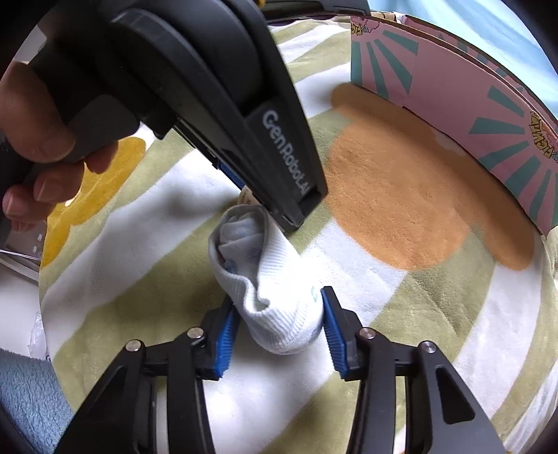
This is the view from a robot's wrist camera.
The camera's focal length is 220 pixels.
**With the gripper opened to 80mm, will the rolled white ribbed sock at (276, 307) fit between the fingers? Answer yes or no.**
Yes.

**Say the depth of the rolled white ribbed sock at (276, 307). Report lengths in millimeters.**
81

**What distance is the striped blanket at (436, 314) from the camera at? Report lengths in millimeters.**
104

